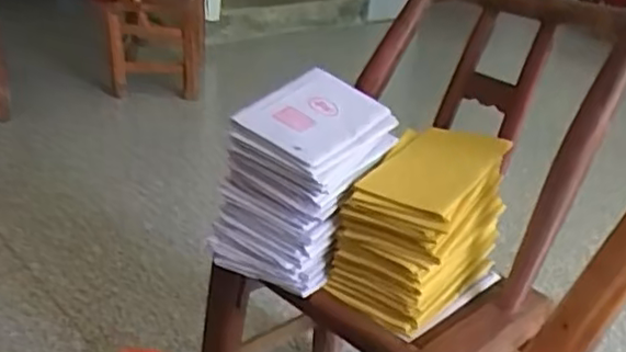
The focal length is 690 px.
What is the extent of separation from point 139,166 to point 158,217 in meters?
0.253

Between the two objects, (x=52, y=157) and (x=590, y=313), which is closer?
(x=590, y=313)

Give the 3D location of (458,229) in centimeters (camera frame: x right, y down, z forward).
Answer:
(17.7, 6.5, 84.8)

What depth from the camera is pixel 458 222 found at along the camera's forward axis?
2.762 ft

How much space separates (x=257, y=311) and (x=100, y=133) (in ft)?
3.140

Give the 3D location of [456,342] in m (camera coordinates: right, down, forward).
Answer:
(0.161, 0.187, 0.780)

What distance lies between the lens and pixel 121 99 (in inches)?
91.98

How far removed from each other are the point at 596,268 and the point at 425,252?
28.7cm

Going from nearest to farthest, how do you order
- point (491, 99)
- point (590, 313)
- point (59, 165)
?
point (590, 313) → point (491, 99) → point (59, 165)

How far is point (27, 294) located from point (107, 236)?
264 mm

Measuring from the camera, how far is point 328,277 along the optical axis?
0.879 meters

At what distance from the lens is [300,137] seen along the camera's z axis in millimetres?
822

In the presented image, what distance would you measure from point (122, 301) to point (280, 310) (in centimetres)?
30.0

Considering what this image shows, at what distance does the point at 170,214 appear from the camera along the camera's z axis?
1.628m

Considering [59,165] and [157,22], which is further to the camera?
[157,22]

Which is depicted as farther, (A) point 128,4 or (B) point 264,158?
(A) point 128,4

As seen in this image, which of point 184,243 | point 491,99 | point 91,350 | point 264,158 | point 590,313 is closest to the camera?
point 590,313

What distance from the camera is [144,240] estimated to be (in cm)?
151.1

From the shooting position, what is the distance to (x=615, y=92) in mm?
822

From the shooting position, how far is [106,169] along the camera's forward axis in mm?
1799

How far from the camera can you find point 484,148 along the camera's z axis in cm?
91.3

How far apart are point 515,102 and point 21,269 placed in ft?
3.333

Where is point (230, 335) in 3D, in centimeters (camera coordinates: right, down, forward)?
(-11.9, 22.9, 99.5)
